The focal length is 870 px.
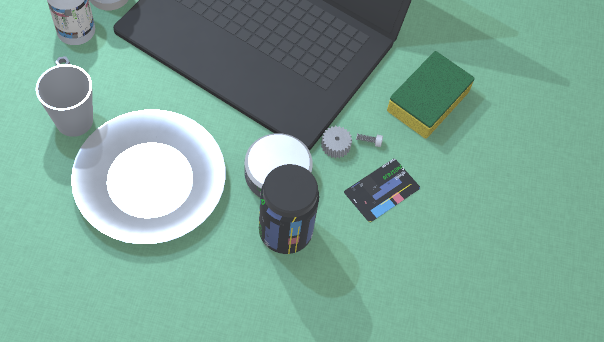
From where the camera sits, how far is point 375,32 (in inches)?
47.95

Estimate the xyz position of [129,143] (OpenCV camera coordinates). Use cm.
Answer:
(-22.1, -3.5, 111.6)

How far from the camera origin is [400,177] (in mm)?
1124

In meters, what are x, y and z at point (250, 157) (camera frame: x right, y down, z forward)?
(-0.064, -0.017, 1.085)

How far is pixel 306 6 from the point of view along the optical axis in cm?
123.0

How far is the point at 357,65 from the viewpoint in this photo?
3.902 ft

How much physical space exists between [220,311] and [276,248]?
10.0 cm

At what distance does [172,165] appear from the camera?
43.59 inches

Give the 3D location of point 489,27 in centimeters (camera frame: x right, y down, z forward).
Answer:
(27.0, -20.7, 125.0)

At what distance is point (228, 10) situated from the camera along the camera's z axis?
1.22 metres

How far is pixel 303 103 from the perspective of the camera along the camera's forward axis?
115.5cm

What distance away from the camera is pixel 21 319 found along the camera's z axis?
39.57 inches

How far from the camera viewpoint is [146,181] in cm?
109.4
